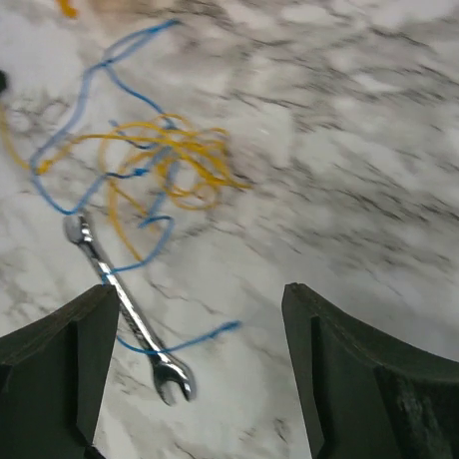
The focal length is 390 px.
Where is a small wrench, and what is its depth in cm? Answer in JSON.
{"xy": [168, 368], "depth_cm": 24.5}
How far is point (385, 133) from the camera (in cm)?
17.1
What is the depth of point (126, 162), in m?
0.250
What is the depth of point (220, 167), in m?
0.215
